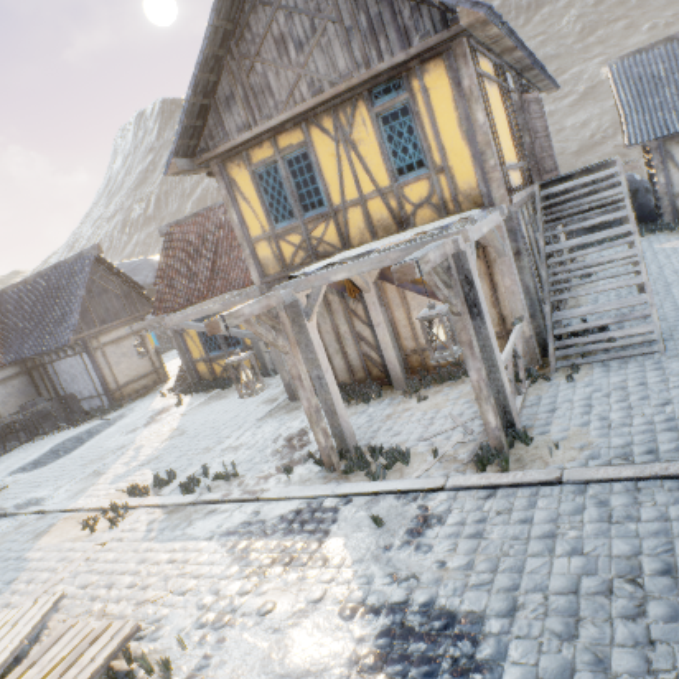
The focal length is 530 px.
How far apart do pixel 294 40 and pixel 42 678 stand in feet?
34.0

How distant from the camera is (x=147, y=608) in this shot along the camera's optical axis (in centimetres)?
644

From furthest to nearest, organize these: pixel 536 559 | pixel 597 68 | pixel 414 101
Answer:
pixel 597 68
pixel 414 101
pixel 536 559

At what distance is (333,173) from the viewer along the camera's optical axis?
10705 mm

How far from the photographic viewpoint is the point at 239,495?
861 centimetres

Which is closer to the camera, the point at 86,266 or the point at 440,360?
the point at 440,360

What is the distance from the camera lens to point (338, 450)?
8.76 meters

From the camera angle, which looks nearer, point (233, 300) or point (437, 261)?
point (437, 261)

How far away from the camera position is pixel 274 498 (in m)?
8.10

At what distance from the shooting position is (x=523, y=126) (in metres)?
13.4

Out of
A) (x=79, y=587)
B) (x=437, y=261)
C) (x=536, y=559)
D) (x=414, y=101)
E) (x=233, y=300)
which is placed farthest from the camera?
(x=233, y=300)

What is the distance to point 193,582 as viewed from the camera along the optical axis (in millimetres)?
6659

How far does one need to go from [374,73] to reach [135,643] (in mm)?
9339

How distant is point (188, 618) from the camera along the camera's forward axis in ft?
19.6

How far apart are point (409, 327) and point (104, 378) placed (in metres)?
14.1

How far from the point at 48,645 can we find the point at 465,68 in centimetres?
1023

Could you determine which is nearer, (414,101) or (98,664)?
(98,664)

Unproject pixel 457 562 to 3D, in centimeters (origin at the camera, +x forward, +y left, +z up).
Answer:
(534, -120, -227)

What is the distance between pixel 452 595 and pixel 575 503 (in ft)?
5.74

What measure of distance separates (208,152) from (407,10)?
195 inches

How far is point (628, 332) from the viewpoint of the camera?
8.99m

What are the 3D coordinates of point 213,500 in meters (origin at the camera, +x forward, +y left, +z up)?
(8.78, 2.10, -2.67)

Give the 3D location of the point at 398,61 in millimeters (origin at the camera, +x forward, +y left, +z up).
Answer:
(9207, -1022, 4832)
